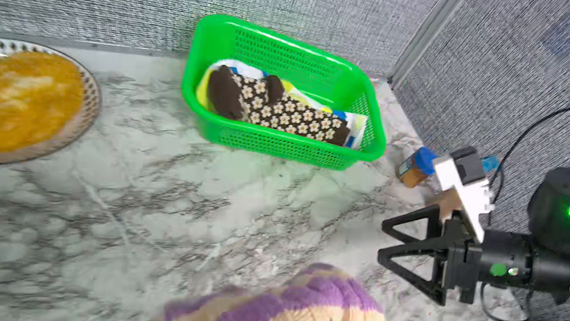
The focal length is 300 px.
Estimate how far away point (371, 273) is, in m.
0.52
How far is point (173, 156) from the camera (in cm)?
47.2
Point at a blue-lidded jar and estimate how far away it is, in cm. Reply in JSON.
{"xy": [416, 169], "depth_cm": 64.4}
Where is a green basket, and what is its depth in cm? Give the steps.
Pixel: (227, 38)
Edges: (185, 70), (380, 117)
Size in pixels = sqrt((380 - 185)**2 + (117 - 70)**2) = 201 px
Real size ~ 36.8 cm
Distance = focal length * real size / size in pixels = 300 * 36.8 / 201 = 54.9 cm
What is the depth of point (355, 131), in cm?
61.7
